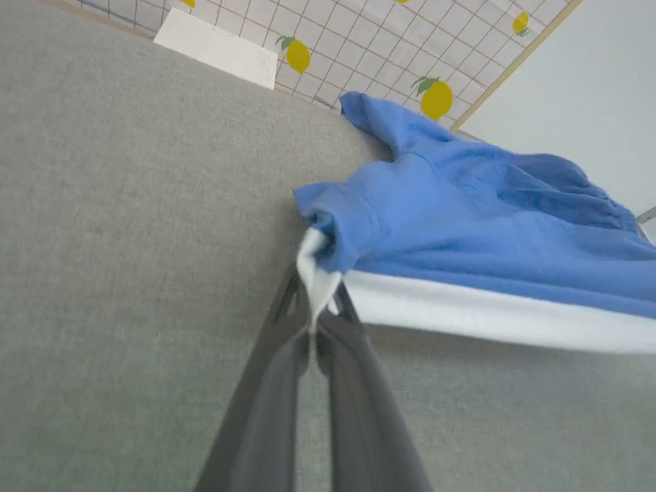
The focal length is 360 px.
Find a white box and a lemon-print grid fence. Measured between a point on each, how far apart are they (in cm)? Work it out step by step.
White box: pixel (214, 47), depth ≈ 67.2 cm
Lemon-print grid fence: pixel (343, 42), depth ≈ 72.2 cm
Offset in the image plane ≈ 25.4 cm
Depth offset = 72.2 - 67.2 = 5.0 cm
Straight-line distance = sqrt(offset in the image plane^2 + depth offset^2) = sqrt(25.4^2 + 5.0^2) = 25.9 cm
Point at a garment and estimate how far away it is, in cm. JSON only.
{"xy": [488, 231], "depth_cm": 23.4}
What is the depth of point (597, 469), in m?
0.220
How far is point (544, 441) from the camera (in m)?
0.212
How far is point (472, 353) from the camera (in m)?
0.223
